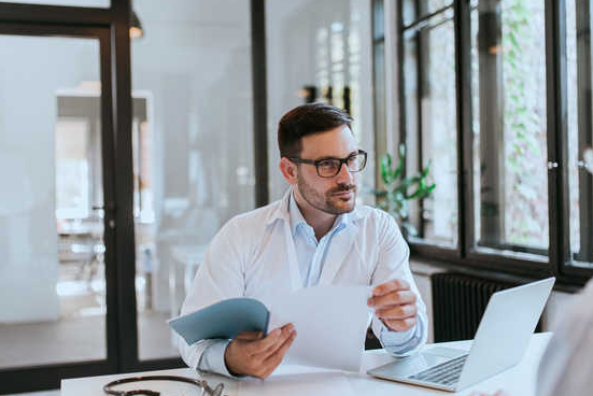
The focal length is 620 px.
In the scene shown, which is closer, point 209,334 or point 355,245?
point 209,334

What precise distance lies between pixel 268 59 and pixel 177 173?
102cm

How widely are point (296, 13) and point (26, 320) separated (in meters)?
2.71

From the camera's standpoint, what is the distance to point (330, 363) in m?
1.49

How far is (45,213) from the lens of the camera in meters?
3.90

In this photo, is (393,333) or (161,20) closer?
(393,333)

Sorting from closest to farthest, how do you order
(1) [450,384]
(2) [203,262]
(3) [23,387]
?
1. (1) [450,384]
2. (2) [203,262]
3. (3) [23,387]

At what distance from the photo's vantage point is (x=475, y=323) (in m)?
3.43

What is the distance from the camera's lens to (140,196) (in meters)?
4.08

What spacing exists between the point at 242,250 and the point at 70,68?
264 centimetres

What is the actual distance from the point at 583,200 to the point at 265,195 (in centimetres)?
211

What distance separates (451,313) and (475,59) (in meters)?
1.49

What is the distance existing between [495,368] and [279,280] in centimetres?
65

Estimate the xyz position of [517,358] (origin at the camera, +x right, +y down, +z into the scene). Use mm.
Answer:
(546, 398, 1536)

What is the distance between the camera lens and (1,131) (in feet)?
12.6

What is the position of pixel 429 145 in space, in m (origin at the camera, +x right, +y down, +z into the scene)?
(0.90, -0.35, 4.17)

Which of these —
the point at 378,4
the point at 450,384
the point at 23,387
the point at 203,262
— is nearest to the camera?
the point at 450,384

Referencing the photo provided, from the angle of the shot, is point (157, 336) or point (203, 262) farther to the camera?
point (157, 336)

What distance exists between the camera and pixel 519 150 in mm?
3327

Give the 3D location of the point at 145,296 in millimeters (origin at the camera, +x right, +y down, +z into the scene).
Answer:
(-985, 644, 4087)

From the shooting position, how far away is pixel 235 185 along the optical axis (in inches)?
169

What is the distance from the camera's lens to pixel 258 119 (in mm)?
4290

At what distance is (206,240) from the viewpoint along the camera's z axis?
4.22 meters
